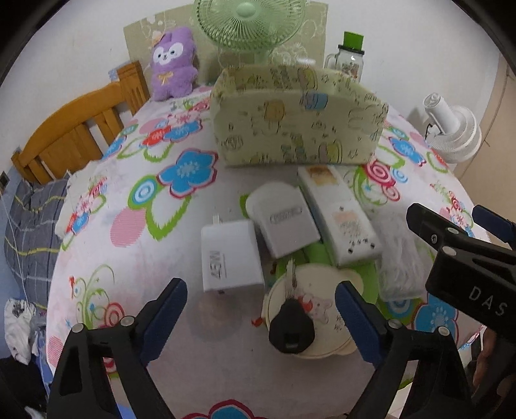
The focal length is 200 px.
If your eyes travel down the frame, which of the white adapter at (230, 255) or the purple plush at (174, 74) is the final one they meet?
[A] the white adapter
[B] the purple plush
A

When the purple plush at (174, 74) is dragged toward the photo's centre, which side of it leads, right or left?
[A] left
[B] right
B

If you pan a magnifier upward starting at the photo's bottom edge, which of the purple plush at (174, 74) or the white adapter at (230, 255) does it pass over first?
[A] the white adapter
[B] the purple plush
A

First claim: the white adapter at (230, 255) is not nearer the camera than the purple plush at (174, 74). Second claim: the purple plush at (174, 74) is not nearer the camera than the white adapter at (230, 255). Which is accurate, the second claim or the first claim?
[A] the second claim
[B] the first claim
A

